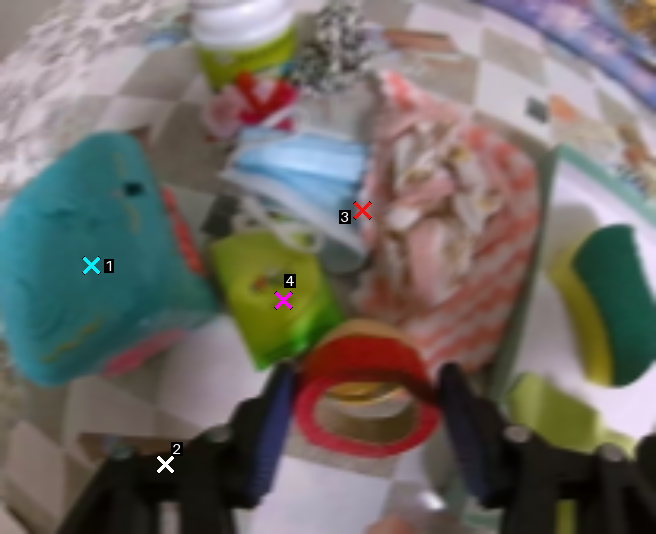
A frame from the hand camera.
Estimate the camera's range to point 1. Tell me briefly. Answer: I'd say 3.4 inches.
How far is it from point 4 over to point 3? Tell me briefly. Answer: They're about 2.2 inches apart.
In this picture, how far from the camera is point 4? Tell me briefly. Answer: Approximately 5.8 inches.
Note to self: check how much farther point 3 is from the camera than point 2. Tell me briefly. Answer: That's about 3.5 inches.
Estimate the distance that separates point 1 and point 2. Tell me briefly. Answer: Roughly 2.4 inches.
